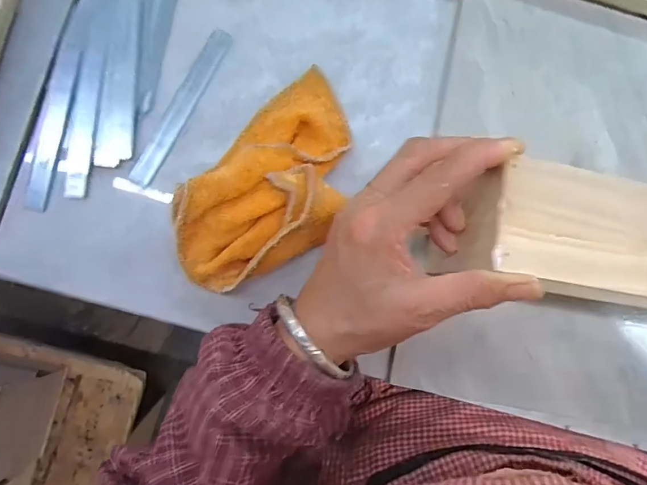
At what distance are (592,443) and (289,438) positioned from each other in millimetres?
230

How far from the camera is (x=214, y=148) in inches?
12.27

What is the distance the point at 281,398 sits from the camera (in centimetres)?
22.2

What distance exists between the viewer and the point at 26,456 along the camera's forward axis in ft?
1.56

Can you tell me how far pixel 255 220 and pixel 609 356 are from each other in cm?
26.9

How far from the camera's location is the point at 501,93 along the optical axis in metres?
0.32

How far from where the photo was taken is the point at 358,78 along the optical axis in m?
0.32

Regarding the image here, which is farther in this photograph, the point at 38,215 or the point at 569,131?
the point at 569,131

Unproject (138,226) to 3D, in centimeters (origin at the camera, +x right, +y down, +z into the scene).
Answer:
(-12.1, -1.1, 30.1)

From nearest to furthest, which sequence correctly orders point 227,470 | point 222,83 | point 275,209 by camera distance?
point 227,470 < point 275,209 < point 222,83

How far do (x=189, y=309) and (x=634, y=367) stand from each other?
31.8cm

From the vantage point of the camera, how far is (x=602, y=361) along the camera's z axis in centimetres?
32.1

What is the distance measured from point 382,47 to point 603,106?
0.17 m

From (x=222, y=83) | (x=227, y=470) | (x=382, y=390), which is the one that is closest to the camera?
(x=227, y=470)

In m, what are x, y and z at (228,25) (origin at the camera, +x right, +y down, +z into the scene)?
(-0.064, -0.147, 0.311)

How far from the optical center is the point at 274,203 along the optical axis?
10.91 inches

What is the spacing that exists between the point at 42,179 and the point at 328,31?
0.21 meters

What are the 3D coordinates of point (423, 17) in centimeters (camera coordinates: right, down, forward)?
(7.2, -16.2, 32.6)

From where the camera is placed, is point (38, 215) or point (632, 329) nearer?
point (38, 215)

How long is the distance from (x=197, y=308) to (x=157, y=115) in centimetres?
12.9

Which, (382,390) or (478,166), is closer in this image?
(478,166)

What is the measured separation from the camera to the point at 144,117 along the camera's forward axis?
0.990 ft

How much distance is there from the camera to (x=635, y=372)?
1.058ft
